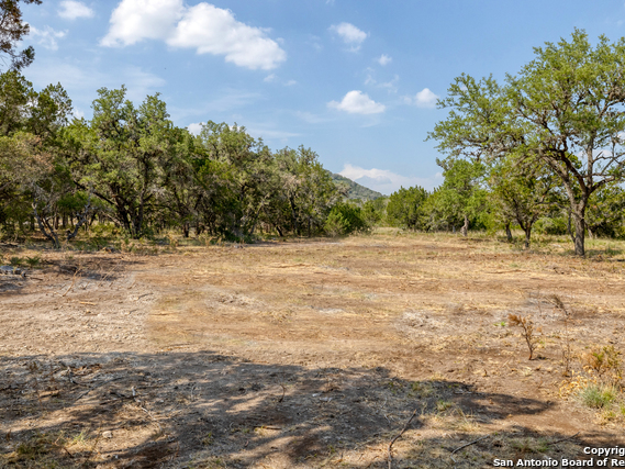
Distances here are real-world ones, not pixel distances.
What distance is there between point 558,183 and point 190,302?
25.6m

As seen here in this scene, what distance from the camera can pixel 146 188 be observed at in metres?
28.6

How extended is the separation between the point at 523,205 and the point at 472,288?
666 inches

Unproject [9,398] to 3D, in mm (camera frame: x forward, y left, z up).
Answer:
(4945, 4074, -2202)

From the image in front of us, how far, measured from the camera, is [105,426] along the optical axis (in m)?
4.35

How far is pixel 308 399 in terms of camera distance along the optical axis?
5185mm

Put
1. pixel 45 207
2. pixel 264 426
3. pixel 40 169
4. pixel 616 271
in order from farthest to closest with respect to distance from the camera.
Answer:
pixel 45 207 → pixel 40 169 → pixel 616 271 → pixel 264 426

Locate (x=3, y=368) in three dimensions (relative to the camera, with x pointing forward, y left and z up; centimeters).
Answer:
(592, 497, -216)

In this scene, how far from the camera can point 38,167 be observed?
18636 millimetres

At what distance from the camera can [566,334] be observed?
26.0 ft

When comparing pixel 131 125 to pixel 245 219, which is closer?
pixel 131 125

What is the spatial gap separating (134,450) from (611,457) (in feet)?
16.6

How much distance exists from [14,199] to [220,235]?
608 inches

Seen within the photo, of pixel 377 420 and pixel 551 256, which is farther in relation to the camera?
pixel 551 256

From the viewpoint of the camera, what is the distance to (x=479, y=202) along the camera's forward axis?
121 ft

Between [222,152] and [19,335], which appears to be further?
[222,152]

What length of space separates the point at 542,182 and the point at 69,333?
28.2 meters

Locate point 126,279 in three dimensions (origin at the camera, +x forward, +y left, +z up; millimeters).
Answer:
(13945, 7064, -1718)

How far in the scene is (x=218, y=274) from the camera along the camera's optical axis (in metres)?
15.6

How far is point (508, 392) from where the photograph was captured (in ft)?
17.9

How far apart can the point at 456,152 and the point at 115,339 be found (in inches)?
896

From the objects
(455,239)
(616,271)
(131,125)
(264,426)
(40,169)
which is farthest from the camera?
(455,239)

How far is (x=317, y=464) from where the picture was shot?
3.71 metres
